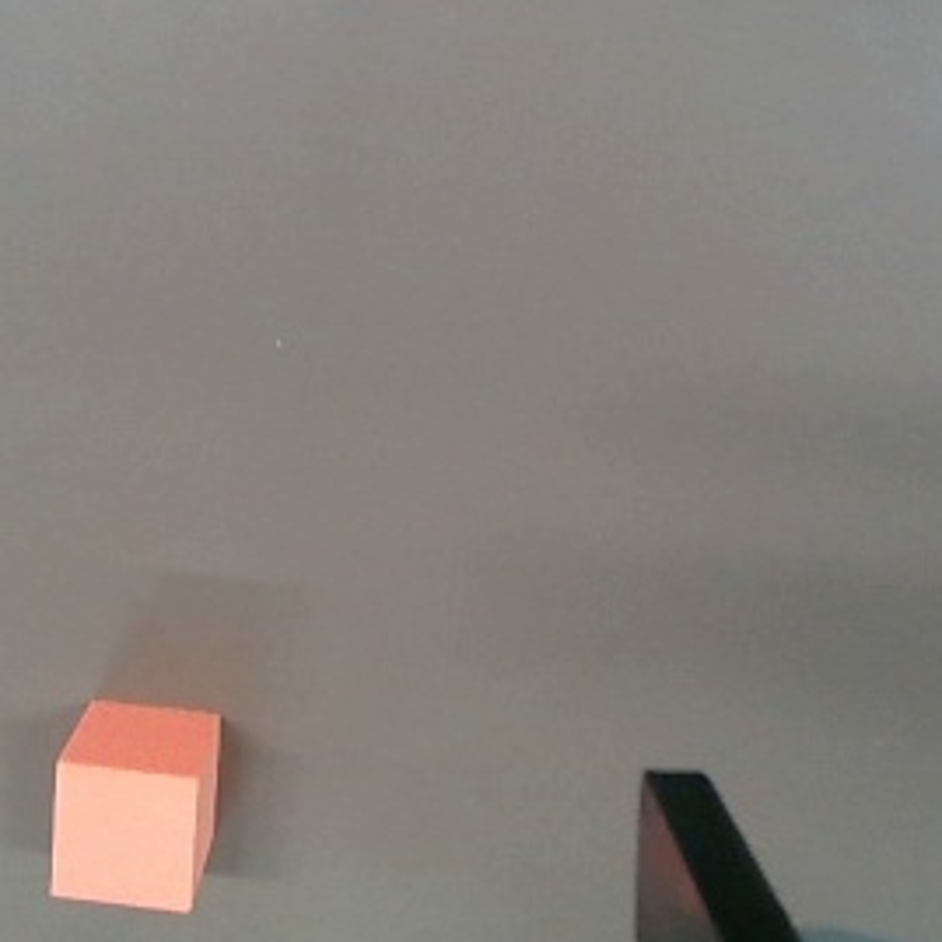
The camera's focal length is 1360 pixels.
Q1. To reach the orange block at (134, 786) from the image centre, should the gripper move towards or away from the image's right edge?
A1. Away from

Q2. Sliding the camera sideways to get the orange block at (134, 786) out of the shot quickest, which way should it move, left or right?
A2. Right

